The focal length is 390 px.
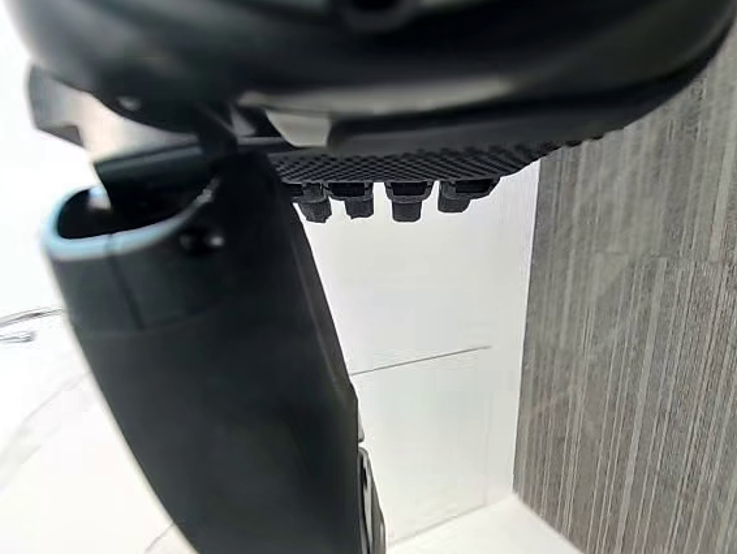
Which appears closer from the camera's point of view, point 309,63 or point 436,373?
point 309,63

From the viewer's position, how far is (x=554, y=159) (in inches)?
30.93

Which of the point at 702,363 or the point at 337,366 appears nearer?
the point at 337,366

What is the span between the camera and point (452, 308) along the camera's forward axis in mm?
808

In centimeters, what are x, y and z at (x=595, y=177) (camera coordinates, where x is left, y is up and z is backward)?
(-40.9, 17.8, -70.7)

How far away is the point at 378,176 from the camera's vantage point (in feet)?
0.294

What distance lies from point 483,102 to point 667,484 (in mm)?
824

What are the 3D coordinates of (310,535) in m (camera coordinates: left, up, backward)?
(0.010, -0.044, -0.066)

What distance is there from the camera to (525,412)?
893 mm

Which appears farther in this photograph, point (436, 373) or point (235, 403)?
point (436, 373)

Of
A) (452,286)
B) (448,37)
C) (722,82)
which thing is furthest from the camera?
(452,286)

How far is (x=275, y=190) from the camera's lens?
63mm

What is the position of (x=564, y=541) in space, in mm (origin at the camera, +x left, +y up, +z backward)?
(-422, -570, -814)

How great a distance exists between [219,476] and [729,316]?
2.335 feet

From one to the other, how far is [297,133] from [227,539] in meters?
0.067

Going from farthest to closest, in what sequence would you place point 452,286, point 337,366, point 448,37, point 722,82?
point 452,286 → point 722,82 → point 337,366 → point 448,37

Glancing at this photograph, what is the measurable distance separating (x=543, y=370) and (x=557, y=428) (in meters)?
0.121

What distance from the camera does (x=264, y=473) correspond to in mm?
61

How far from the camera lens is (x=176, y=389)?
5.4 centimetres

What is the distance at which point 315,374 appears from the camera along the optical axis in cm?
6.4

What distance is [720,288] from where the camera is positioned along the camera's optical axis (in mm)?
542

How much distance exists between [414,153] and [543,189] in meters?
0.828

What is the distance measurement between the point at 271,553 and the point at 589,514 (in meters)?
0.931
